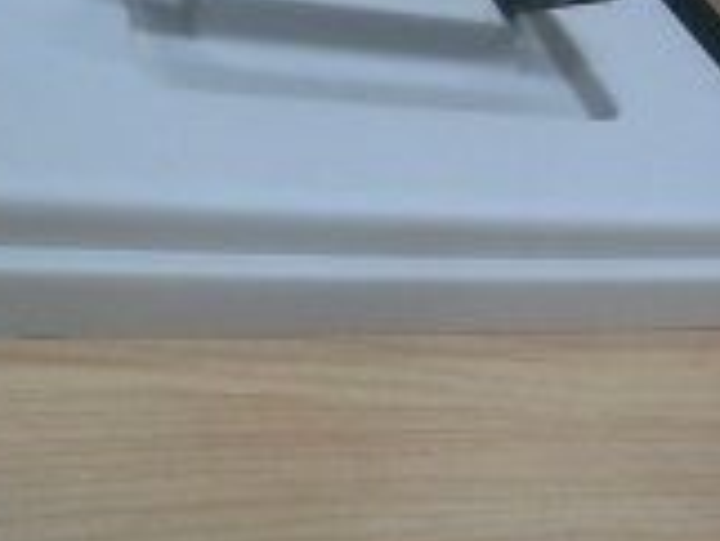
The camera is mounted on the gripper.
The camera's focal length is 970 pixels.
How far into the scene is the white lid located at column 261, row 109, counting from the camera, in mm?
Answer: 186 millimeters
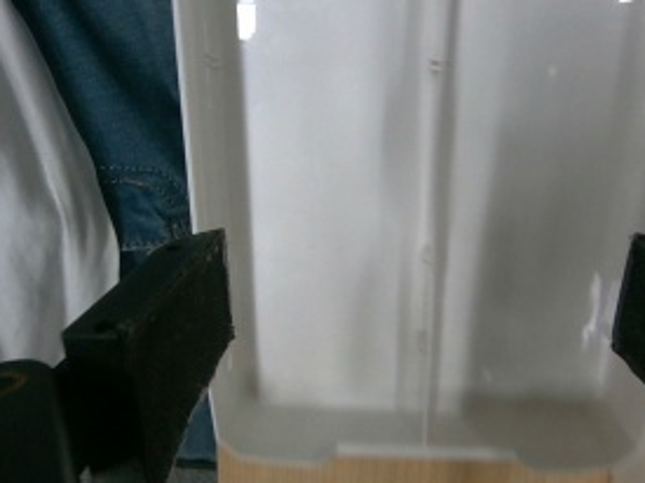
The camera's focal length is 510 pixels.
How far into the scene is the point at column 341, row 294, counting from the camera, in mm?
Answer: 216 millimeters
